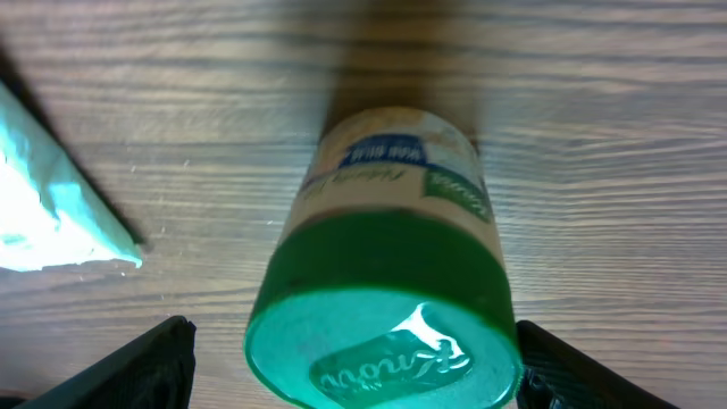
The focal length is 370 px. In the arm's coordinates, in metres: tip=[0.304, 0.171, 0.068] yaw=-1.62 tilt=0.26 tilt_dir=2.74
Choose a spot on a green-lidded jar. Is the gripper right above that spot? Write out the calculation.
Green-lidded jar: pixel (382, 328)
Going straight down, the gripper lands at: (359, 338)
Error right in the image ≈ 0.005 m
Error up in the image ≈ 0.016 m
Image right, in the arm's axes = (cos(yaw), sin(yaw)) = (cos(-1.62), sin(-1.62)) = (-0.049, -0.999)
Image up, in the arm's axes = (-sin(yaw), cos(yaw)) = (0.999, -0.049)
Move = error right × image right + error up × image up = 0.005 × (-0.049, -0.999) + 0.016 × (0.999, -0.049) = (0.016, -0.006) m
New position = tip + move = (0.304, 0.171) + (0.016, -0.006) = (0.320, 0.165) m
Length of the move = √(0.016² + (-0.006)²) = 0.017 m
Lined up (within 0.02 m)? 0.017 < 0.02, so yes
